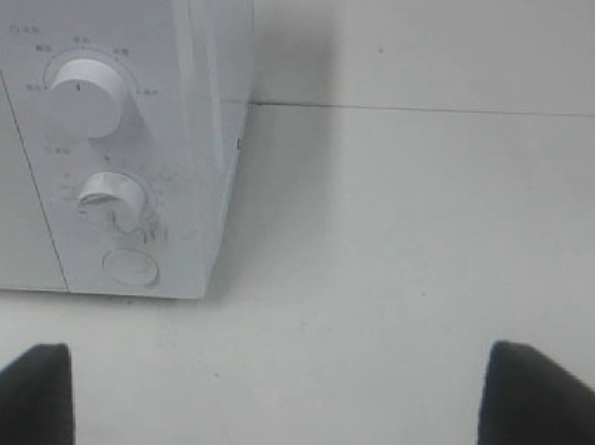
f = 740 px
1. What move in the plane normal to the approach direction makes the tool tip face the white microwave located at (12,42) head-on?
0.123 meters to the left, then 0.016 meters up
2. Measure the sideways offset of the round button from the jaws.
0.086 meters to the left
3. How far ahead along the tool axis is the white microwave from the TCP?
0.268 meters
